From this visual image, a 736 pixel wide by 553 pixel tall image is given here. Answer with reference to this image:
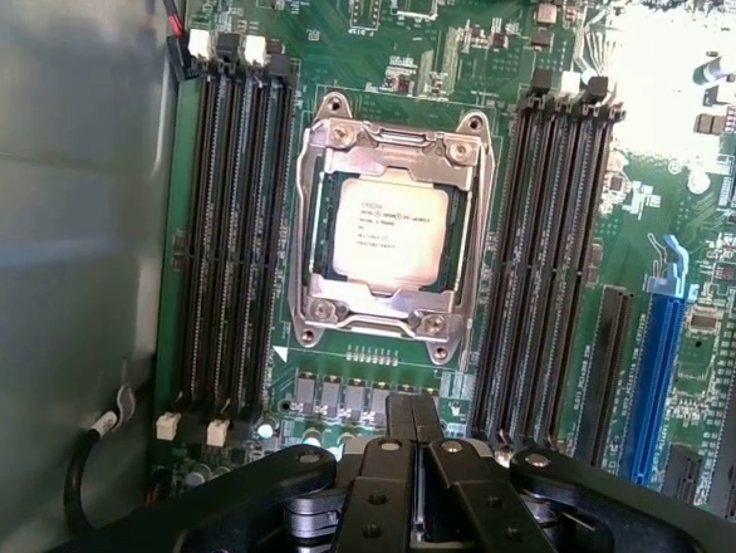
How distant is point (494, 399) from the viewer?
205 millimetres

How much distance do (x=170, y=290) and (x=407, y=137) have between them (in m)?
0.116

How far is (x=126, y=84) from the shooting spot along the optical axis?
16.4 cm

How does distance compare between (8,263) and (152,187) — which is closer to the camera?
(8,263)

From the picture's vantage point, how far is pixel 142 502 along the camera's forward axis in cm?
21.6

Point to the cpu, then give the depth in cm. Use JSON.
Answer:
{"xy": [389, 230], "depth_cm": 19.4}

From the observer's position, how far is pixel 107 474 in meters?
0.185

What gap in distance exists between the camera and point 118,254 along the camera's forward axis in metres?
0.177

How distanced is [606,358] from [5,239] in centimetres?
20.5

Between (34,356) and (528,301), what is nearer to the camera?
(34,356)

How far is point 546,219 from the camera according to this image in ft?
0.639

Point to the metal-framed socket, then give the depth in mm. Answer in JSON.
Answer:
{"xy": [323, 156], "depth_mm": 193}

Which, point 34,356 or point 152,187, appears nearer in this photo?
point 34,356

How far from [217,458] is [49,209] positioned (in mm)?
127

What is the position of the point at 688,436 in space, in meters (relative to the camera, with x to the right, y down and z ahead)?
(0.138, 0.069, 0.210)

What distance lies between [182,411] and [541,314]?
0.151 m

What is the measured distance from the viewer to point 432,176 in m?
0.191

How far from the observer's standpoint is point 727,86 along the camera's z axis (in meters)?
0.191

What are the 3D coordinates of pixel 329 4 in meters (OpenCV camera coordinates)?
(-0.015, -0.106, 0.191)
